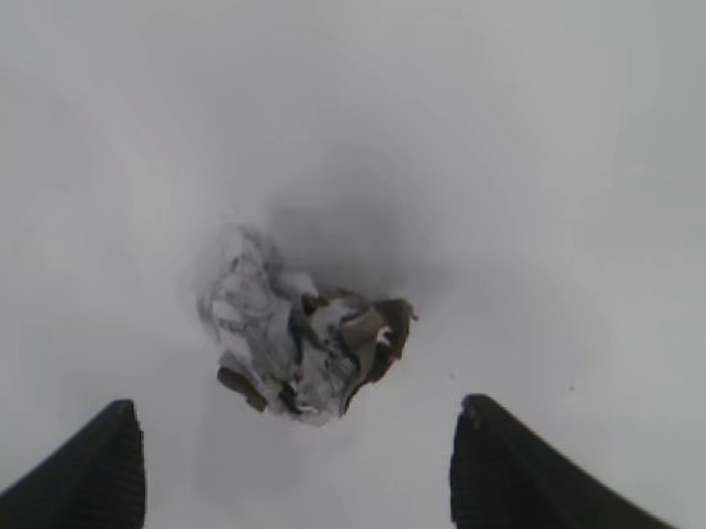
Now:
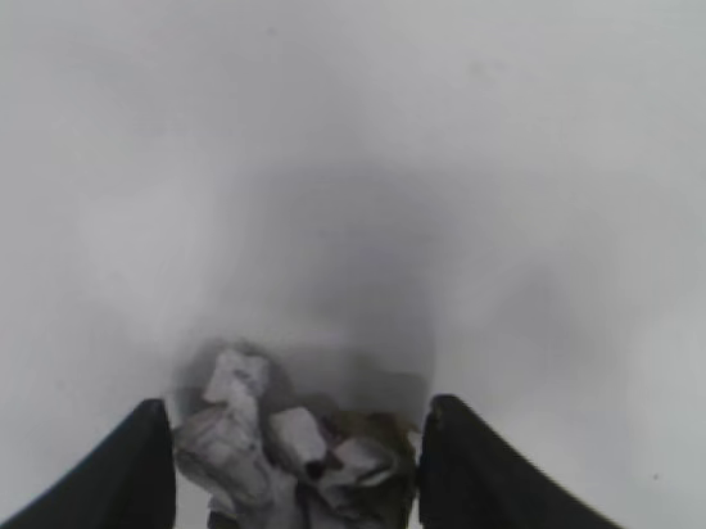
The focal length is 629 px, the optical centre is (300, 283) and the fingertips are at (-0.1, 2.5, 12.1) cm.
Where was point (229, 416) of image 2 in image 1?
[241, 259]
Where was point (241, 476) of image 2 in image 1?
[250, 297]
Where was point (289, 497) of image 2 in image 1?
[286, 317]
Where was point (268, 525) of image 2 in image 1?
[270, 333]
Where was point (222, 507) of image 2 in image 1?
[232, 359]
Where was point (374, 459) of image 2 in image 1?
[356, 309]
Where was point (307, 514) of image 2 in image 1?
[300, 346]
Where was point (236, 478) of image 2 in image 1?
[246, 299]
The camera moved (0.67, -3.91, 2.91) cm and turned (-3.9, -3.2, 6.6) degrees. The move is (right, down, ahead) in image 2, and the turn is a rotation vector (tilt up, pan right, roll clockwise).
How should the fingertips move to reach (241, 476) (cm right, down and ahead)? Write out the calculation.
Same point in image 1: (250, 297)
Lens distortion: small
Without the rotation = (250, 297) rotated by (3.9, 3.2, -6.6) degrees = (285, 258)
Disparity in y = 258 - 476 = -218 px
Pixels from centre = 258 - 283 = -25 px
Depth = (focal length * move down - pixels from centre * move ahead) / disparity = (629 * (-3.91) - (-25) * 2.91) / (-218) = (-2459.39 - (-72.75)) / (-218) = -2386.64 / (-218) = 10.9 cm
Right of the camera = (x - centre x) * depth / focal length = (241 - 300) * 10.9 / 629 = -1.0 cm
Down from the camera = (y - centre y) * depth / focal length = (476 - 283) * 10.9 / 629 = 3.3 cm
Offset = (right, down, depth) - fingertips = (-1.0, 3.3, 10.9) - (-0.1, 2.5, 12.1) = (-0.9, 0.8, -1.2) cm
Would closing now pinch that exact spot? yes
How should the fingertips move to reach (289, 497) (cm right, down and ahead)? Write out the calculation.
Same point in image 1: (286, 317)
Lens distortion: small
Without the rotation = (286, 317) rotated by (3.9, 3.2, -6.6) degrees = (323, 274)
Disparity in y = 274 - 497 = -223 px
Pixels from centre = 274 - 283 = -9 px
Depth = (focal length * move down - pixels from centre * move ahead) / disparity = (629 * (-3.91) - (-9) * 2.91) / (-223) = (-2459.39 - (-26.19)) / (-223) = -2433.2 / (-223) = 10.9 cm
Right of the camera = (x - centre x) * depth / focal length = (289 - 300) * 10.9 / 629 = -0.2 cm
Down from the camera = (y - centre y) * depth / focal length = (497 - 283) * 10.9 / 629 = 3.7 cm
Offset = (right, down, depth) - fingertips = (-0.2, 3.7, 10.9) - (-0.1, 2.5, 12.1) = (-0.1, 1.2, -1.2) cm
Would closing now pinch that exact spot? yes
